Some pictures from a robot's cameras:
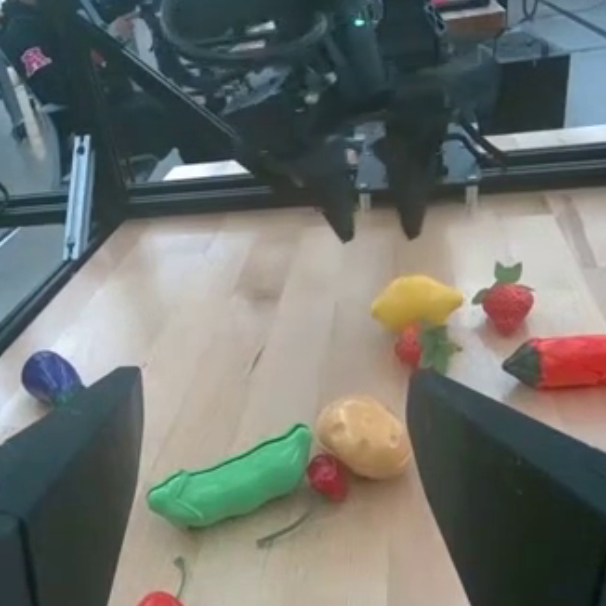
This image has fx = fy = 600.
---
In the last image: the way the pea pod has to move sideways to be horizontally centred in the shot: right.
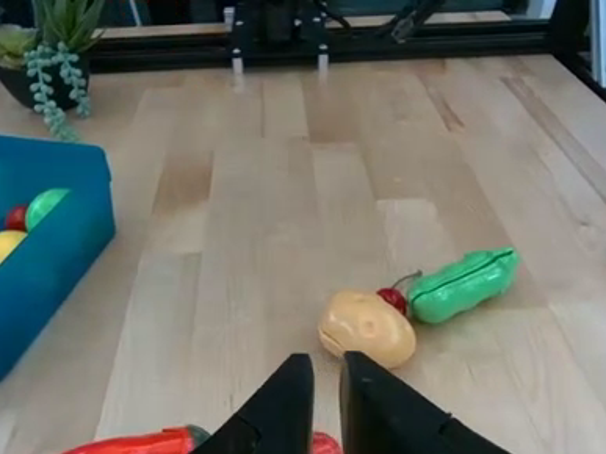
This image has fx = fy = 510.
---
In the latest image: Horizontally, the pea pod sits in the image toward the right.
